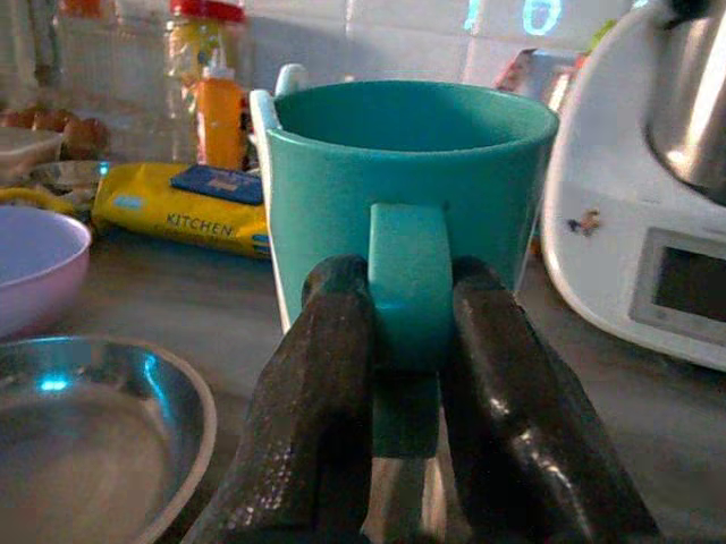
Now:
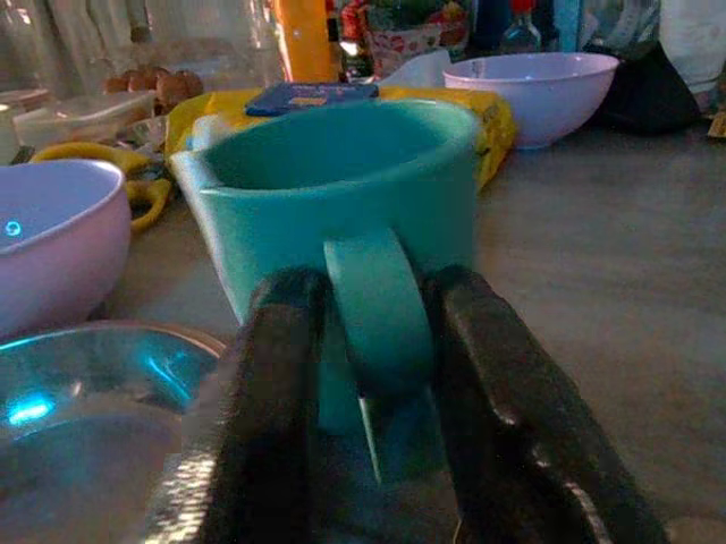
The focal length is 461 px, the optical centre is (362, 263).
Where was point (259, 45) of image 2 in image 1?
[173, 116]
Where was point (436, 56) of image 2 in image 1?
hidden
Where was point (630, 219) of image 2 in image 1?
hidden
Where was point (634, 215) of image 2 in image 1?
hidden
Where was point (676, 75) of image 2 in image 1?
hidden
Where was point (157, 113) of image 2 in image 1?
[63, 156]
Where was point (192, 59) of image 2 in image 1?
[105, 112]
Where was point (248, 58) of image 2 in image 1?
[159, 121]
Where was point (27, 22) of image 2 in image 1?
out of view
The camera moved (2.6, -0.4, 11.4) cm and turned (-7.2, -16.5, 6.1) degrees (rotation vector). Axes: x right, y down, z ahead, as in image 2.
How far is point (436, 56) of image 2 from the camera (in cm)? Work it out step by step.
Match in image 1: hidden, so can't triangulate
Depth by eye: about 45.6 cm
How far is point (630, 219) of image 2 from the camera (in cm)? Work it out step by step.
Match in image 1: hidden, so can't triangulate
Depth by eye: about 25.6 cm
